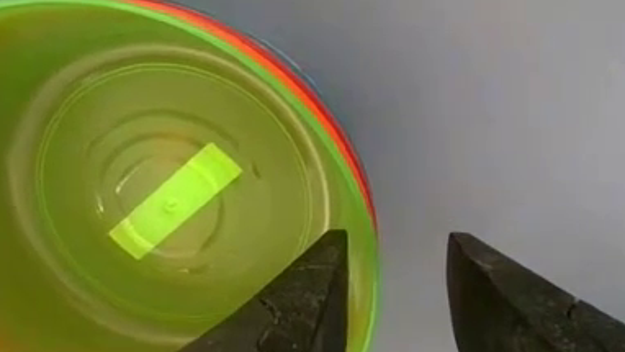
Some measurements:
From the viewpoint of this photo, the point at (x=544, y=212) is 15.2 cm away.
The real-world distance between the point at (x=59, y=85) and the point at (x=400, y=126) is approximately 8.7 cm.
The image puts the point at (x=400, y=126) at a depth of 14.9 cm.
Measured from the camera, the point at (x=143, y=342) is 14.1 cm away.
Measured from the camera, the point at (x=550, y=148) is 14.7 cm away.
From the lens, the point at (x=116, y=285) is about 14.3 cm away.
The point at (x=508, y=130) is at a depth of 14.7 cm.
The point at (x=59, y=85) sits 12.4 cm from the camera.
